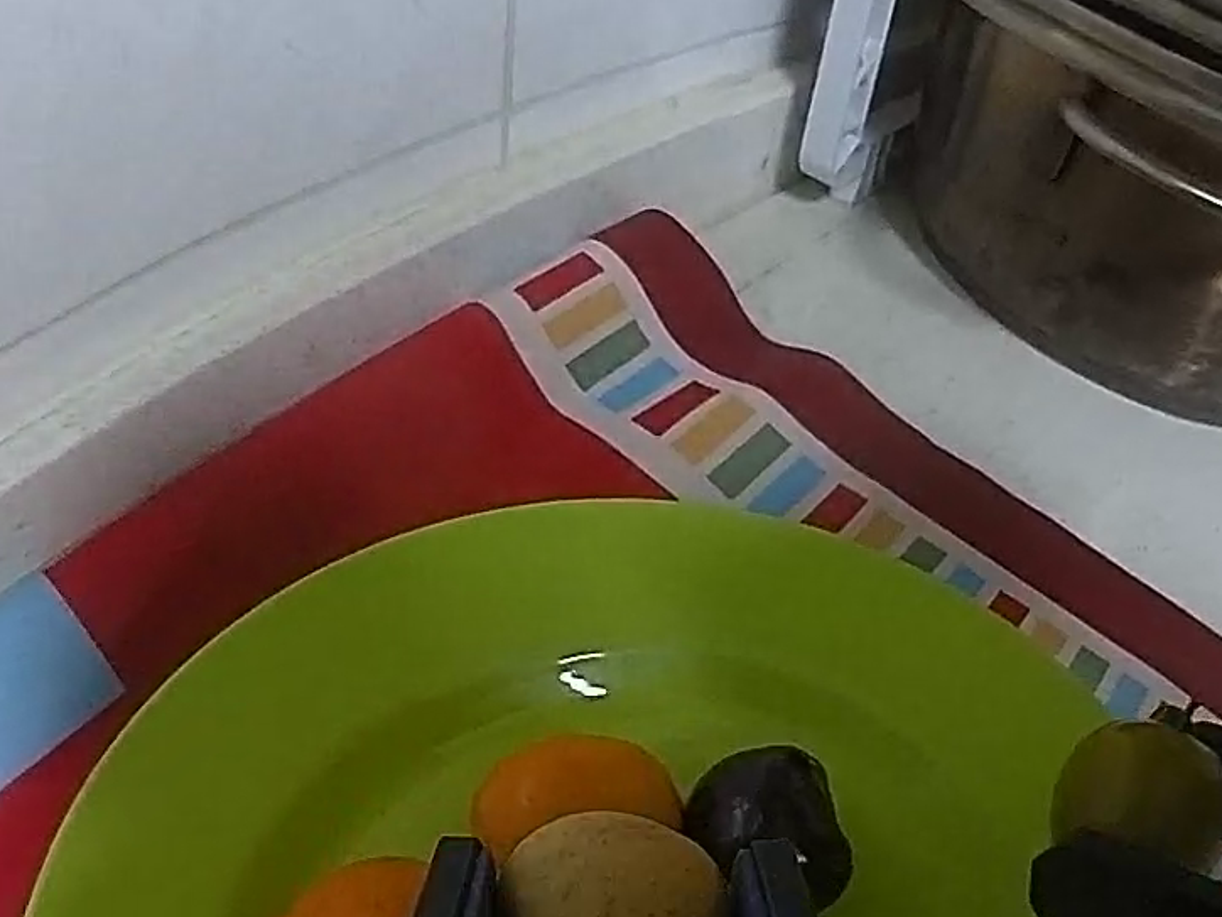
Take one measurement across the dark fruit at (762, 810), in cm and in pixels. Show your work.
Actual span ≈ 2.8 cm
Edges: (695, 787), (848, 840)
Span in the image = sqrt((848 - 695)^2 + (840 - 787)^2) = 162 px
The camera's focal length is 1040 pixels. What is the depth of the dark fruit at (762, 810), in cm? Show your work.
Depth = focal length * actual span / span in the image = 1040 * 2.8 / 162 = 18.0 cm
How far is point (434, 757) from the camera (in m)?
0.192
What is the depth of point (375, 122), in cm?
22.0
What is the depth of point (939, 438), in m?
0.276
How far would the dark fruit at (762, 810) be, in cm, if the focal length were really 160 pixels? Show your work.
Depth = focal length * actual span / span in the image = 160 * 2.8 / 162 = 2.8 cm
